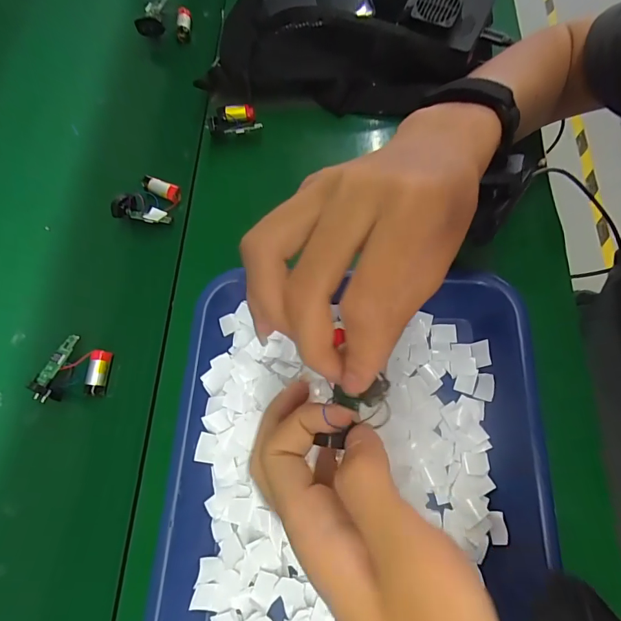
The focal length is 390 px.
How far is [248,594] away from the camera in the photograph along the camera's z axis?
0.264 meters

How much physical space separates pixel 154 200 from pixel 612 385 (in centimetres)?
43.4

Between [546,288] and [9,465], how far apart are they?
0.484 metres

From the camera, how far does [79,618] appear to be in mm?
293

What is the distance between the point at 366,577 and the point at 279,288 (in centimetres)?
10.5

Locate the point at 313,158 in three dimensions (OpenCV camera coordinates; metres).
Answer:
(0.004, -0.178, 0.454)

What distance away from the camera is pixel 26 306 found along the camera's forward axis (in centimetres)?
35.6

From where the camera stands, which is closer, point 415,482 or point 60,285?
point 415,482

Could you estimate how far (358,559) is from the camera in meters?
0.131

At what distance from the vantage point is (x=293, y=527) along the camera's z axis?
0.489 feet

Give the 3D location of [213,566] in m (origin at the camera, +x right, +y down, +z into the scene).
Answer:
(-0.067, 0.178, 0.269)

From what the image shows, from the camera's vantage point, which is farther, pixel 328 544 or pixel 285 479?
pixel 285 479

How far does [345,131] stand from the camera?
1.383 feet

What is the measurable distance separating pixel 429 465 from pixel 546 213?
25.3 cm

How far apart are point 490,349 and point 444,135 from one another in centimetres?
17.6

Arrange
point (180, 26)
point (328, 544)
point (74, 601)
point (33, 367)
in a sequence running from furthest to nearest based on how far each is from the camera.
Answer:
point (180, 26) → point (33, 367) → point (74, 601) → point (328, 544)

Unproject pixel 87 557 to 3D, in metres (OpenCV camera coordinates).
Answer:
(-0.178, 0.198, 0.313)

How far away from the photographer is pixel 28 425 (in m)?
0.330

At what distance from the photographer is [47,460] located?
32.7cm

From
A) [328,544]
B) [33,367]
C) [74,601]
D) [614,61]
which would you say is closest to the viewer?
[328,544]

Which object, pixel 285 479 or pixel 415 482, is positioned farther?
pixel 415 482

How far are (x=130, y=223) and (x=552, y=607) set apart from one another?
15.87 inches

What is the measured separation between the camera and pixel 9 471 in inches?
12.43
